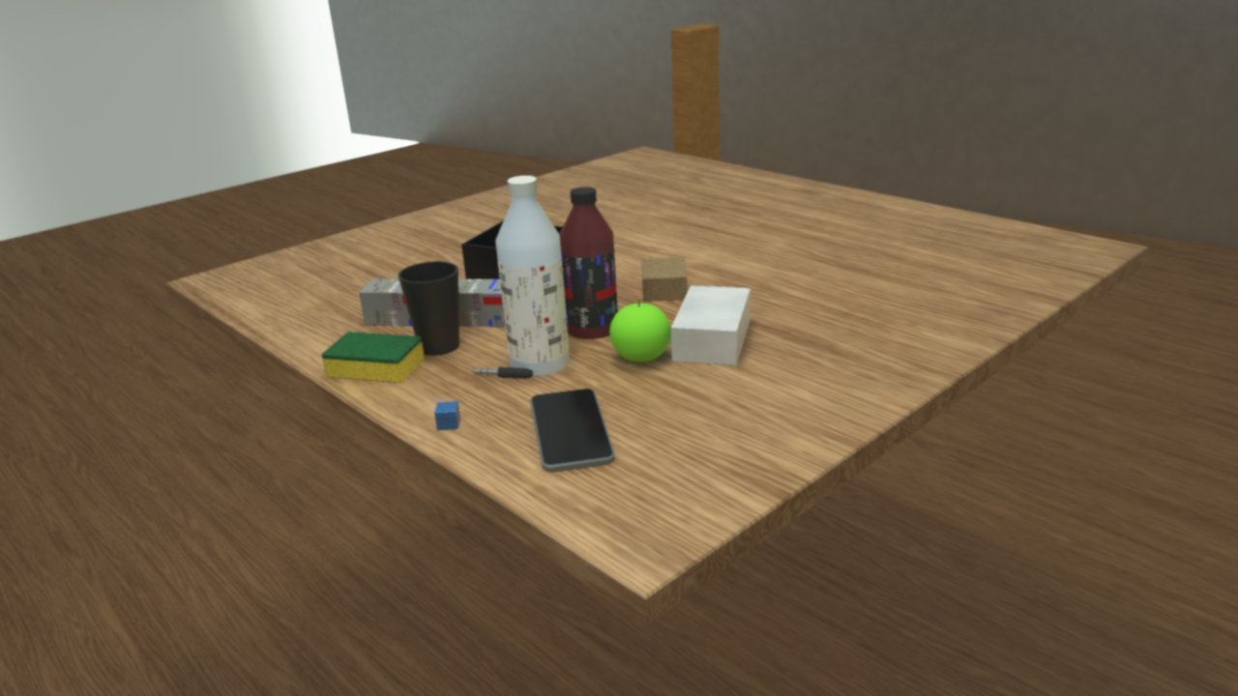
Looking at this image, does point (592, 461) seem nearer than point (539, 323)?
Yes

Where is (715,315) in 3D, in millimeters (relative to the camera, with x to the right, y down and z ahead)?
(109, -37, 1064)

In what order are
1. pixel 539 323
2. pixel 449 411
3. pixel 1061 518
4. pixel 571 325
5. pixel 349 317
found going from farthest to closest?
pixel 1061 518 → pixel 349 317 → pixel 571 325 → pixel 539 323 → pixel 449 411

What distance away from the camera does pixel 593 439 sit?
2.960 ft

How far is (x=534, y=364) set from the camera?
1.04 m

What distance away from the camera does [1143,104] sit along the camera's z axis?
3691 mm

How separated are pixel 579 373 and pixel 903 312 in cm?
41.2

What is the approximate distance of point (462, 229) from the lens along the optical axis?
1530mm

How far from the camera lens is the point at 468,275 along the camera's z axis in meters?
1.29

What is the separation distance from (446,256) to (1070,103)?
130.82 inches

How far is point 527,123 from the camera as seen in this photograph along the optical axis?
5492mm

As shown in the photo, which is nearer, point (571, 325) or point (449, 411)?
point (449, 411)

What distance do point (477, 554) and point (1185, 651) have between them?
1484mm

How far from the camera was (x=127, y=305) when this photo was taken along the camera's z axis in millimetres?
3737

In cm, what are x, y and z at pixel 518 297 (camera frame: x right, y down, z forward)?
(-10.8, -5.5, 100.8)

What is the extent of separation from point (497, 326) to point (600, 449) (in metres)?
0.34

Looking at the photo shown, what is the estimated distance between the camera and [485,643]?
1.93 metres
